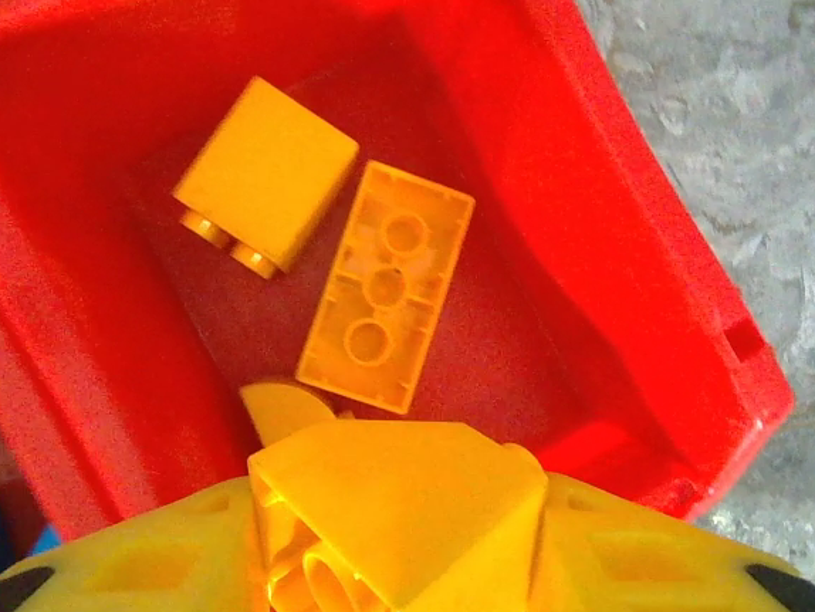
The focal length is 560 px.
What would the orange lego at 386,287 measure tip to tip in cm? Approximately 6.3 cm.
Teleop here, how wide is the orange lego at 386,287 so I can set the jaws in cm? Approximately 3.1 cm.
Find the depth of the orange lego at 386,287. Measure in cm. Approximately 15.4 cm.
